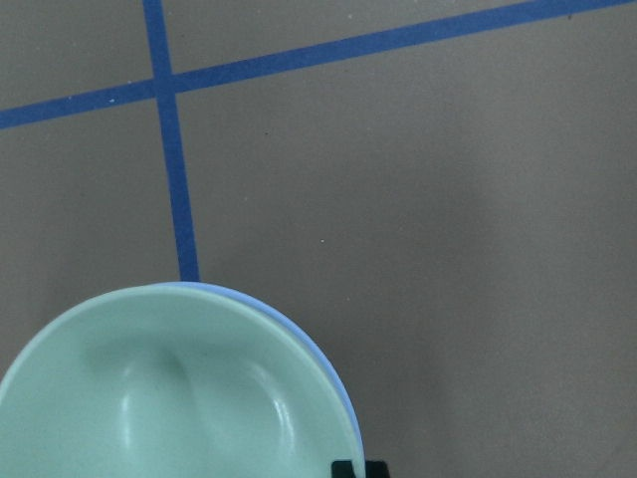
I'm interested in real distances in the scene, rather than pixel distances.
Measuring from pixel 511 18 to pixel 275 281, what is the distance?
0.168 meters

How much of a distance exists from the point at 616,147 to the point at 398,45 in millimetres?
111

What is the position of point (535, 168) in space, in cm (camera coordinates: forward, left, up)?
(21.3, -10.1, 3.2)

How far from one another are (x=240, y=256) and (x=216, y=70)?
0.095 metres

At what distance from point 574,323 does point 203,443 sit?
0.175m

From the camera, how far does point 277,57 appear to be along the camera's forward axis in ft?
0.748

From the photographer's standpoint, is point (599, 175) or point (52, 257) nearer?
point (599, 175)

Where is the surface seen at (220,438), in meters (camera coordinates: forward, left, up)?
(0.201, 0.043, -0.088)

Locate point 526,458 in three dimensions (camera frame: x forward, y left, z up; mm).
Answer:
(209, -95, -101)

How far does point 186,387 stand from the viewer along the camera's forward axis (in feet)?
0.662

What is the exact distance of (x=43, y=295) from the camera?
237 millimetres

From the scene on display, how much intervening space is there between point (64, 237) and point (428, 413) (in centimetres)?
20.1

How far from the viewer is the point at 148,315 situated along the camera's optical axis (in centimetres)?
18.5

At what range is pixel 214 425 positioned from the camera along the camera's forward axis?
20.2 centimetres

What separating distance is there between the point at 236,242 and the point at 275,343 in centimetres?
6.0

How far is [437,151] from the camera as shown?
218 mm

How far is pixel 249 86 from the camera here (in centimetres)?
22.9

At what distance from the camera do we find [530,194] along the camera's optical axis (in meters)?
0.213

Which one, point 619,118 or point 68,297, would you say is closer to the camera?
point 619,118

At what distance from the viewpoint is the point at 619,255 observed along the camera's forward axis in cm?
20.8

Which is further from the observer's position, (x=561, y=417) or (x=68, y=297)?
(x=68, y=297)
